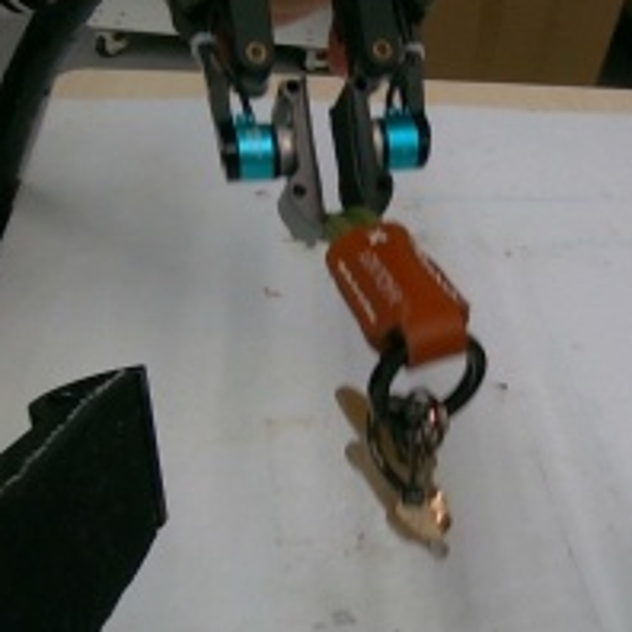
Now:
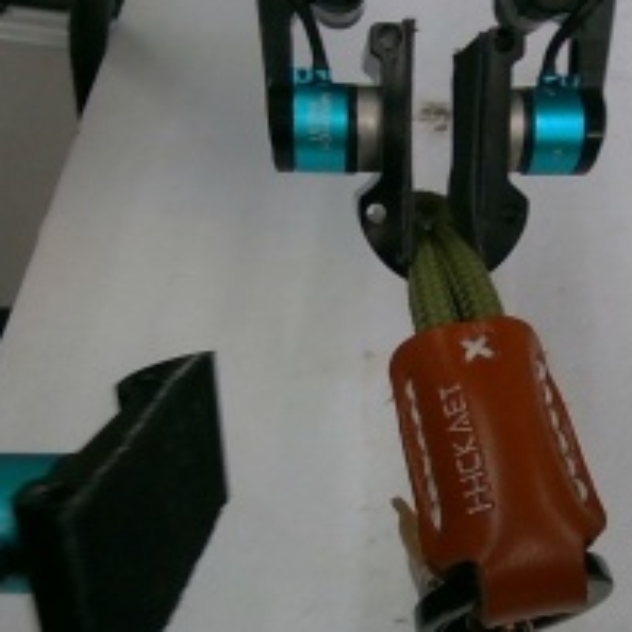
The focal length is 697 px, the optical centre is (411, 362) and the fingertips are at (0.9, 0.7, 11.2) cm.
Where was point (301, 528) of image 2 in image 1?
[226, 565]
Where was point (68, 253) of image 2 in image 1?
out of view
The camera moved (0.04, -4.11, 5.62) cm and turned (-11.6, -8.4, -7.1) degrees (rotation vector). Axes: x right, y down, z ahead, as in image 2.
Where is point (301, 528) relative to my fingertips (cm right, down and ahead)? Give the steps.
In image 1: (226, 565)
Lens distortion: small
Corrected for the turn = (226, 565) rotated by (11.6, 8.4, 7.1) degrees = (323, 399)
Parallax in y = 399 − 528 = -129 px
Pixels from centre = 399 − 362 = 37 px
Depth = (focal length × move down − pixels from centre × move ahead) / parallax = (697 × (-4.11) − 37 × 5.62) / (-129) = (-2864.67 − 207.94) / (-129) = -3072.61 / (-129) = 23.8 cm
Right of the camera = (x − centre x) × depth / focal length = (301 − 411) × 23.8 / 697 = -3.8 cm
Down from the camera = (y − centre y) × depth / focal length = (528 − 362) × 23.8 / 697 = 5.7 cm
Offset = (right, down, depth) − fingertips = (-3.8, 5.7, 23.8) − (0.9, 0.7, 11.2) = (-4.7, 5.0, 12.6) cm
Would closing now pinch that exact spot? no
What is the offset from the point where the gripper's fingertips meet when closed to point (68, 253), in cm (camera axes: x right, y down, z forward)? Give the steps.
In image 1: out of view, so can't triangulate
Depth ≈ 28.6 cm
Right of the camera = (x − centre x) × depth / focal length = (68 − 411) × 28.6 / 697 = -14.1 cm
Down from the camera = (y − centre y) × depth / focal length = (253 − 362) × 28.6 / 697 = -4.5 cm
Offset = (right, down, depth) − fingertips = (-14.1, -4.5, 28.6) − (0.9, 0.7, 11.2) = (-15.0, -5.2, 17.4) cm
Would closing now pinch that exact spot? no
